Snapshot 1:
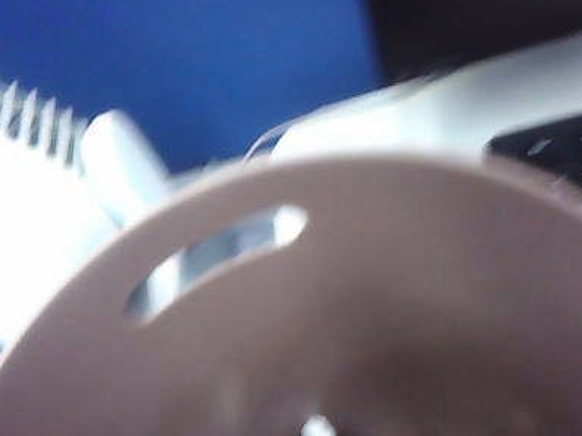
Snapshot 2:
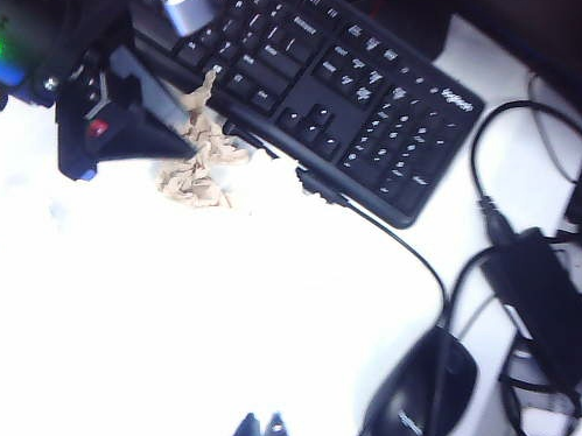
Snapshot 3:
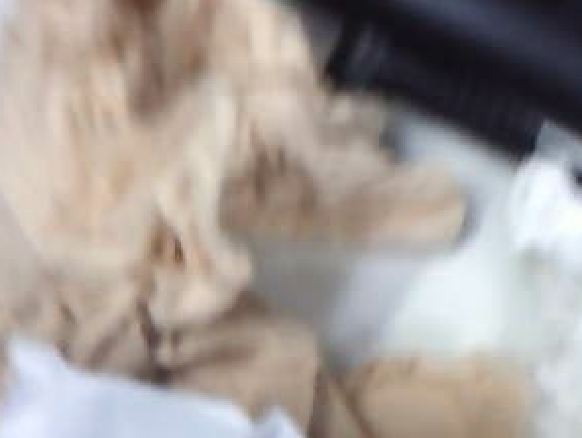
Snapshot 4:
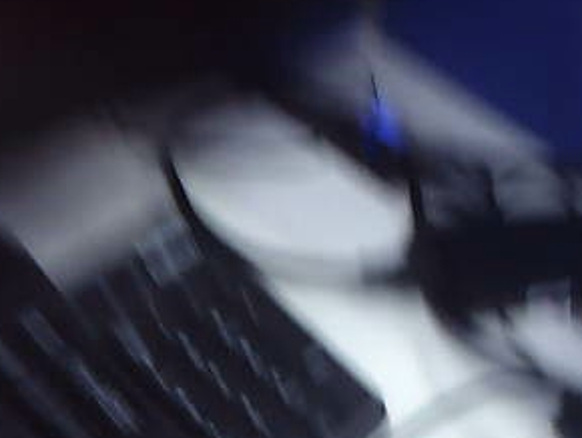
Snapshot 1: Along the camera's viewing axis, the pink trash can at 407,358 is 27.6 centimetres out.
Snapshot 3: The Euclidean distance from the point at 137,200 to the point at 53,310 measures 1.7 centimetres.
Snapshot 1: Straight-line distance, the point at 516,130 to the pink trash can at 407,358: 24.8 centimetres.
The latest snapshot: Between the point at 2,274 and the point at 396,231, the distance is 20.4 centimetres.
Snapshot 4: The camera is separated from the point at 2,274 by 43.3 centimetres.
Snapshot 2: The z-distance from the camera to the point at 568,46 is 36.5 centimetres.
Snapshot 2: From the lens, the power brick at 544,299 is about 44.2 centimetres away.
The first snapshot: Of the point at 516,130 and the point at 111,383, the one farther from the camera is the point at 516,130.
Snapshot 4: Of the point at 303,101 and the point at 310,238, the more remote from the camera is the point at 303,101.
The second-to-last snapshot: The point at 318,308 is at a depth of 14.8 centimetres.
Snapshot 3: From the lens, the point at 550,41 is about 14.9 centimetres away.
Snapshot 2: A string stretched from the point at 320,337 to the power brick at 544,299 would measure 19.3 centimetres.
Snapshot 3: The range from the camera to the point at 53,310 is 11.2 centimetres.
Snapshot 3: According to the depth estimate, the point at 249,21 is 12.3 centimetres from the camera.
